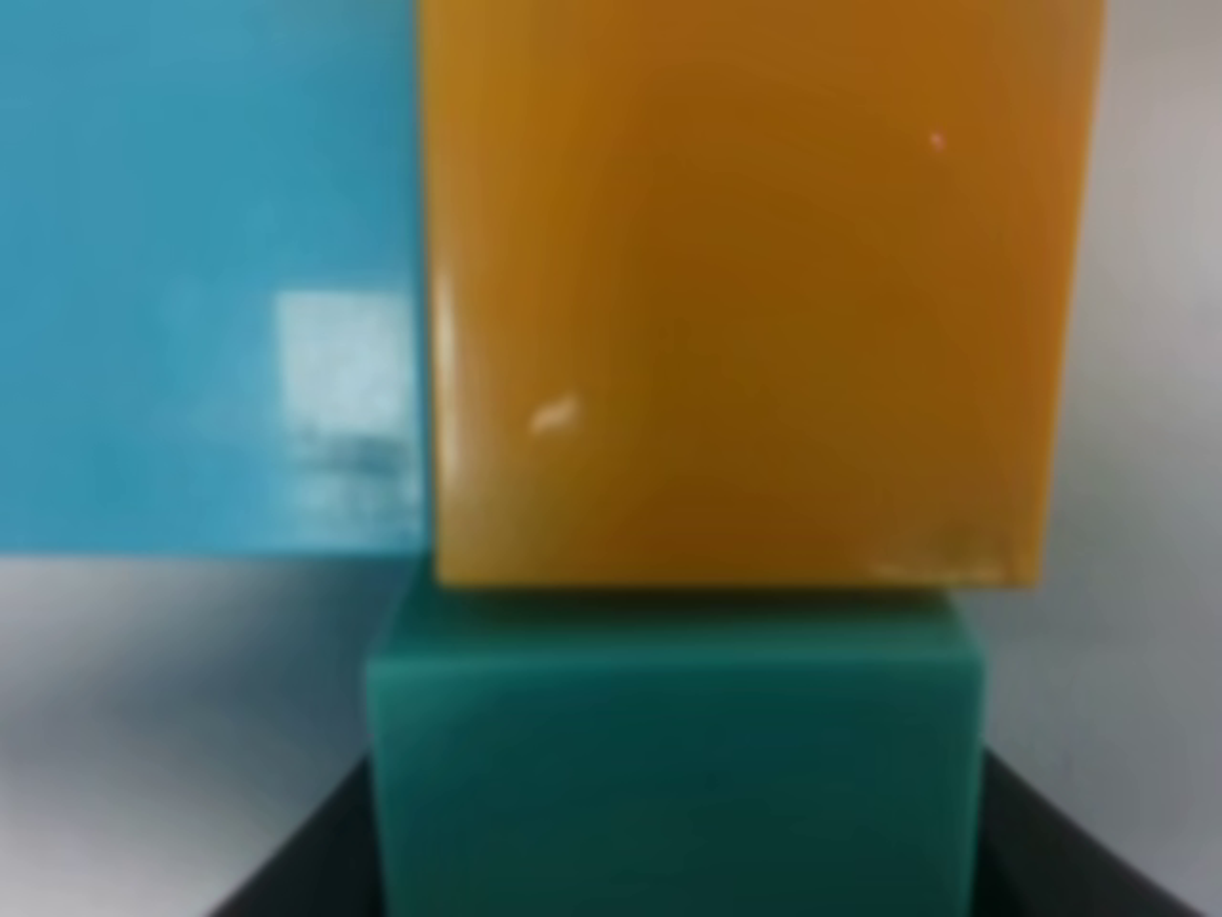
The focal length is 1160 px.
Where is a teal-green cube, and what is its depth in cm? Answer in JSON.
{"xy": [678, 767], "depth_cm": 7.6}
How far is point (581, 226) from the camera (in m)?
0.07
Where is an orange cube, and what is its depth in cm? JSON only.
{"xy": [755, 287], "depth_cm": 7.0}
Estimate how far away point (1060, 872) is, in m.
0.09
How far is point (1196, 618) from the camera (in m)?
0.11
